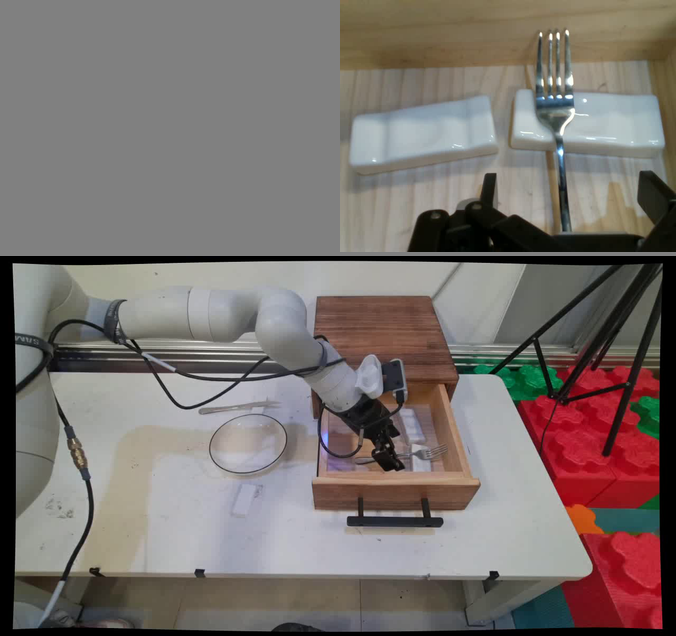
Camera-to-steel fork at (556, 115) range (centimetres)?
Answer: ~22.3 centimetres.
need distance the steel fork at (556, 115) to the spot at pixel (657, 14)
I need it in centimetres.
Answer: ~9.0 centimetres.
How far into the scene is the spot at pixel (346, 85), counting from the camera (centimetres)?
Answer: ~26.6 centimetres.
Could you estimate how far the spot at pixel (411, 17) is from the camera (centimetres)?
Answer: ~20.6 centimetres.
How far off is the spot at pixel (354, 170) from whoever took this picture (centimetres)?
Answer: ~24.3 centimetres.
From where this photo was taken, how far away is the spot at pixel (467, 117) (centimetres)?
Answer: ~23.2 centimetres.
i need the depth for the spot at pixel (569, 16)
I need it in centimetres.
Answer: ~20.7 centimetres.
